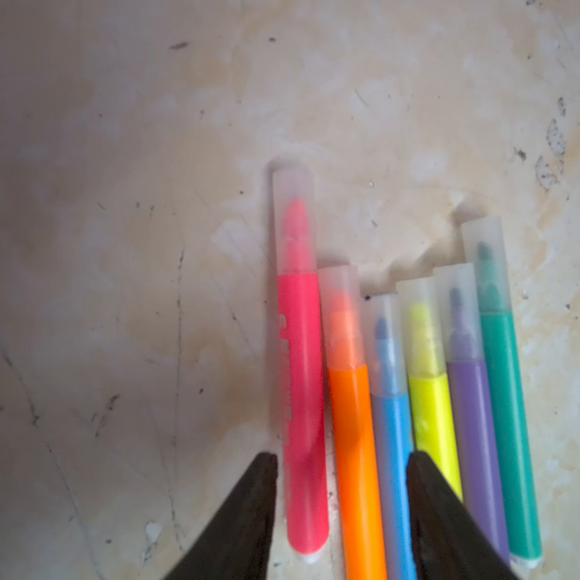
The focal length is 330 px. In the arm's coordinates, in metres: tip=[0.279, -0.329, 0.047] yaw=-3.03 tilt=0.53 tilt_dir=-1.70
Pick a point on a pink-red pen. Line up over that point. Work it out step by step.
Pink-red pen: pixel (302, 400)
Going straight down, the gripper lands at: (329, 435)
Gap right in the image ≈ -0.011 m
Gap up in the image ≈ 0.013 m
Image right, in the arm's axes = (cos(yaw), sin(yaw)) = (cos(-3.03), sin(-3.03)) = (-0.994, -0.111)
Image up, in the arm's axes = (-sin(yaw), cos(yaw)) = (0.111, -0.994)
Move = gap right · image right + gap up · image up = -0.011 · (-0.994, -0.111) + 0.013 · (0.111, -0.994) = (0.012, -0.012) m
Target = tip + move = (0.279, -0.329) + (0.012, -0.012) = (0.291, -0.341) m
Distance to move = √(0.012² + (-0.012)²) = 0.017 m
Lined up to begin with (within 0.02 m)? 0.017 < 0.02, so yes
